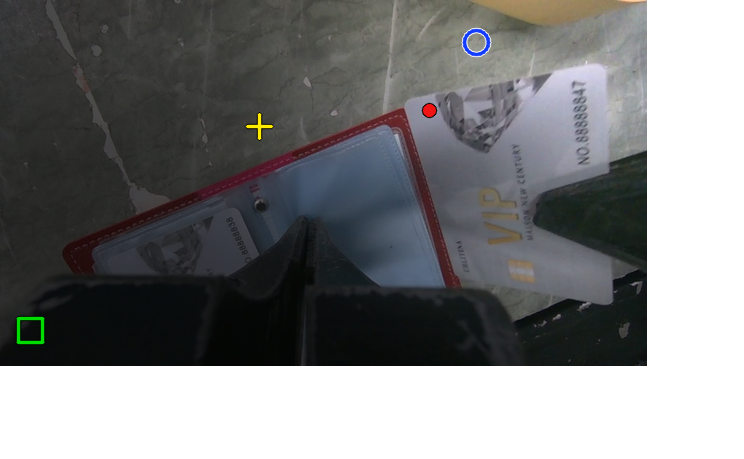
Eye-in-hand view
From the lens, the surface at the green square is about three centimetres away.
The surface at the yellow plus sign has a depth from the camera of fourteen centimetres.
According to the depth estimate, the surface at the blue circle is fifteen centimetres from the camera.
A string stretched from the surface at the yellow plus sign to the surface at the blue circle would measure eleven centimetres.
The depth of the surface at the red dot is eleven centimetres.
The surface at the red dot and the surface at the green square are eleven centimetres apart.
